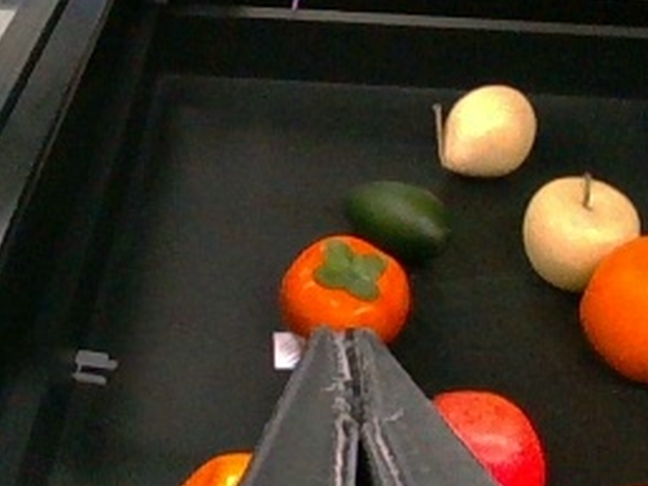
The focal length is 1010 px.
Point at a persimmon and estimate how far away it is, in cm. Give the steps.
Position in the image: (349, 283)
Edge pixels: (281, 282), (411, 293)
Apparent size = sqrt((411 - 281)^2 + (293 - 282)^2) = 130 px
Actual size: about 8.8 cm
Depth = focal length * actual size / apparent size = 1010 * 8.8 / 130 = 68.4 cm
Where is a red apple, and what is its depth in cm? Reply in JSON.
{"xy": [497, 441], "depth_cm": 54.5}
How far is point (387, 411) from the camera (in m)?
0.084
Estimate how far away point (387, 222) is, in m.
0.755
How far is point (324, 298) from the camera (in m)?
0.660
